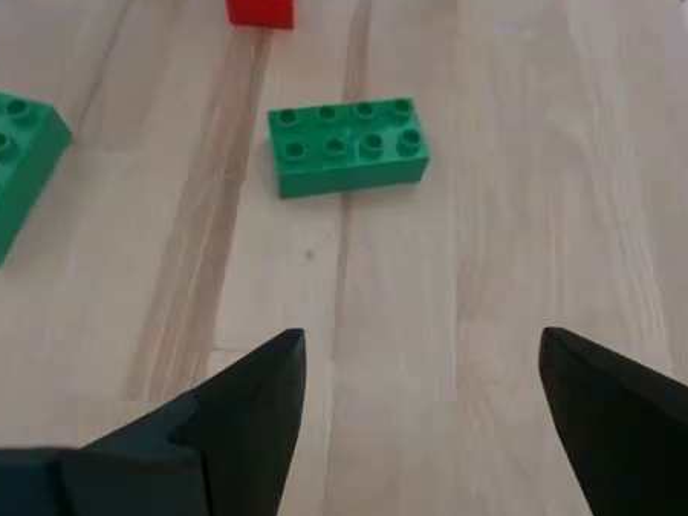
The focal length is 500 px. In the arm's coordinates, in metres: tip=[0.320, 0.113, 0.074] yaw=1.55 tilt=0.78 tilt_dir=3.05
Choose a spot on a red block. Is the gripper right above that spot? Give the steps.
Red block: at (257, 6)
Going straight down, the gripper lands at: (384, 402)
Gap right in the image ≈ -0.062 m
Gap up in the image ≈ 0.178 m
Image right, in the arm's axes = (cos(yaw), sin(yaw)) = (cos(1.55), sin(1.55)) = (0.021, 1.000)
Image up, in the arm's axes = (-sin(yaw), cos(yaw)) = (-1.000, 0.021)
Move = gap right · image right + gap up · image up = -0.062 · (0.021, 1.000) + 0.178 · (-1.000, 0.021) = (-0.179, -0.058) m
Goal = tip + move = (0.320, 0.113) + (-0.179, -0.058) = (0.141, 0.055) m
Distance to move = √((-0.179)² + (-0.058)²) = 0.188 m
Lined up (within 0.02 m)? 0.188 ≥ 0.02, so no
